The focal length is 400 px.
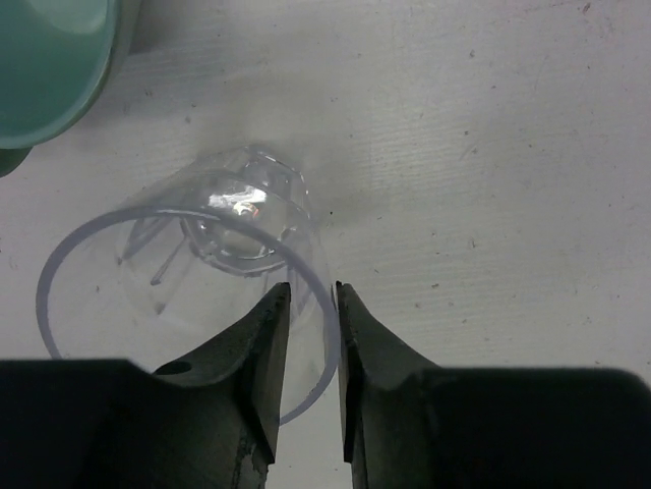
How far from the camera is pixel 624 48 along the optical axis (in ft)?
0.52

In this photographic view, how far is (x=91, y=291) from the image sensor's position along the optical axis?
8.46 inches

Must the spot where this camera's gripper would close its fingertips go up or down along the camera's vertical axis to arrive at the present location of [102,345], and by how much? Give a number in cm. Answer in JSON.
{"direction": "down", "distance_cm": 3.3}

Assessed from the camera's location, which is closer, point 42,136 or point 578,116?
point 42,136

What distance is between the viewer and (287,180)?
18.4 centimetres

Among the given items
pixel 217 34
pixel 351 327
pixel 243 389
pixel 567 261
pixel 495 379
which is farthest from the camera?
pixel 567 261

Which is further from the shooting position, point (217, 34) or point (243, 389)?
point (217, 34)

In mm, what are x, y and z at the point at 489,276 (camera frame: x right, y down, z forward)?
(84, 15, 211)

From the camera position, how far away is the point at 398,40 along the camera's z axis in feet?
0.51

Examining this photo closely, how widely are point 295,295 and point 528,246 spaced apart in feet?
0.40

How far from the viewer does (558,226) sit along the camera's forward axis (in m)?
0.20

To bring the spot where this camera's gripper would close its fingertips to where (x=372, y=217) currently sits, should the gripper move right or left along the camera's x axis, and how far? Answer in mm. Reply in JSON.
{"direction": "right", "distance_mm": 28}

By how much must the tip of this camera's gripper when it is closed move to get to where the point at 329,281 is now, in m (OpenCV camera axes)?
(0.007, -0.007, 0.060)

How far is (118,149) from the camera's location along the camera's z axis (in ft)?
0.57

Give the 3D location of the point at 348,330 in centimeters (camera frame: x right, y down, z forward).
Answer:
(0.4, 2.1, 10.3)

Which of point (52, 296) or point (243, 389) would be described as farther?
point (52, 296)

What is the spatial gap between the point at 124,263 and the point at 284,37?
5.41 inches

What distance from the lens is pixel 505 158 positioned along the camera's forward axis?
18.0 cm

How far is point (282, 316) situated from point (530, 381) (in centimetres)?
10.5

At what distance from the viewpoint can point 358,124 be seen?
6.76 inches

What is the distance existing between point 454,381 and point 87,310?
239mm

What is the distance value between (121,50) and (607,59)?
18.0 centimetres

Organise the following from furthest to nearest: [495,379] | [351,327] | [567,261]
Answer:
[567,261] → [351,327] → [495,379]

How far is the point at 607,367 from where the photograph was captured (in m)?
0.25

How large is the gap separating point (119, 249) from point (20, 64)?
3.64 inches

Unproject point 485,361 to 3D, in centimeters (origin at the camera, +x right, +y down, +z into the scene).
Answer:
(9.4, 6.9, 24.0)

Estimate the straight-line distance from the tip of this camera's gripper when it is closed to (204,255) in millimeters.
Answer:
81
